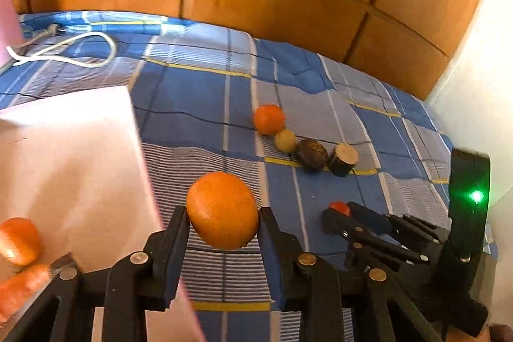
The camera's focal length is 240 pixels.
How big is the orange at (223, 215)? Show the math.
True size ≈ 3.8 cm
Opposite edges: (209, 173), (235, 249)
Size in pixels = sqrt((235 - 209)^2 + (249 - 173)^2) = 80 px
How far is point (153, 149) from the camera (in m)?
0.239
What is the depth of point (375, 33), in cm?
42.8
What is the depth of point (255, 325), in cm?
14.4
